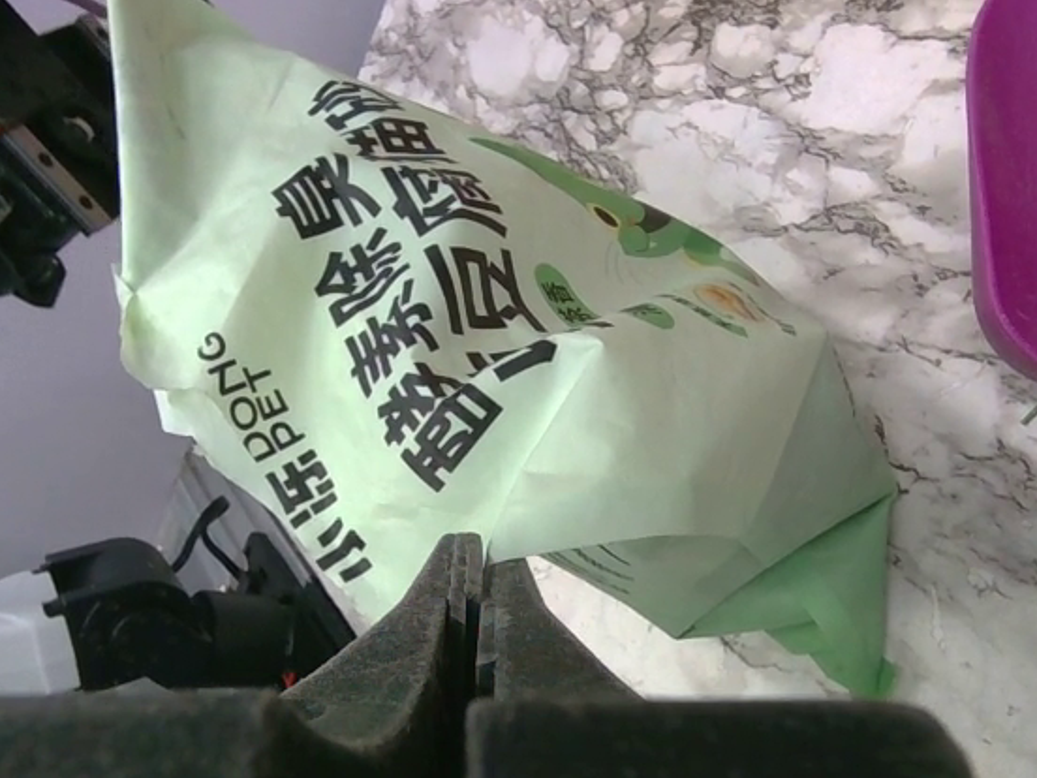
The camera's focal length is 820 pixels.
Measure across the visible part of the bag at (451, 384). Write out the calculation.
Physical size ≈ 23.7 cm
Edges: (123, 235), (884, 581)
Size in the image = √((884 - 123)² + (581 - 235)²) = 836 px
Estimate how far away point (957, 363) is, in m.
0.262
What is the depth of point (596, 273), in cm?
18.8
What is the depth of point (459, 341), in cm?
16.7
